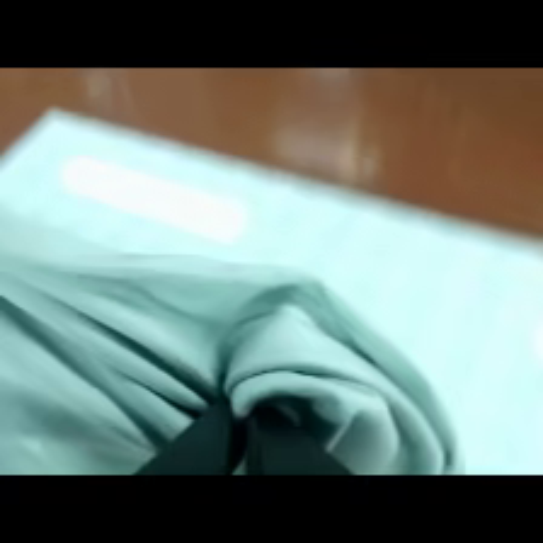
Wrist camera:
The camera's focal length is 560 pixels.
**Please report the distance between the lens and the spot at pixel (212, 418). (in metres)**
0.171

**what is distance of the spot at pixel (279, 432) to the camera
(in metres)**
0.158

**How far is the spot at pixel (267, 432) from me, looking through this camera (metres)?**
0.160

